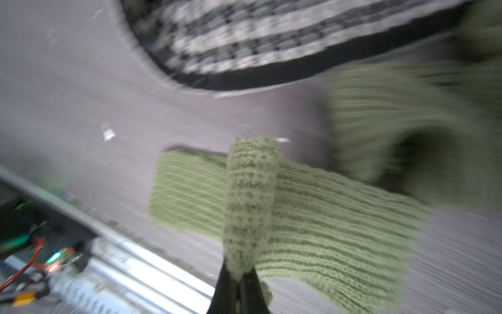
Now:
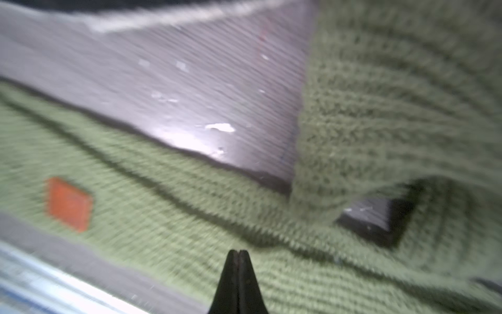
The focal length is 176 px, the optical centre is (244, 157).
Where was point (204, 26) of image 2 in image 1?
[270, 90]
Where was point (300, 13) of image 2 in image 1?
[317, 81]
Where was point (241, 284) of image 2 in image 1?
on the gripper
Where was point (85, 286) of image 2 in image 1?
[174, 268]
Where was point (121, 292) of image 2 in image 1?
[201, 270]
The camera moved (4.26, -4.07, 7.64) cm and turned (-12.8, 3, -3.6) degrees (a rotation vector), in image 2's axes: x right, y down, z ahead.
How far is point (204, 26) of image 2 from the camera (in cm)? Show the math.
In image 1: (270, 90)
Lens distortion: small, but non-square pixels can throw off triangulation
Depth by eye ≈ 8.6 cm
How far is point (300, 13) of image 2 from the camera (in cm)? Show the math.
In image 1: (317, 81)
Lens distortion: small, but non-square pixels can throw off triangulation
Depth by eye ≈ 8.0 cm
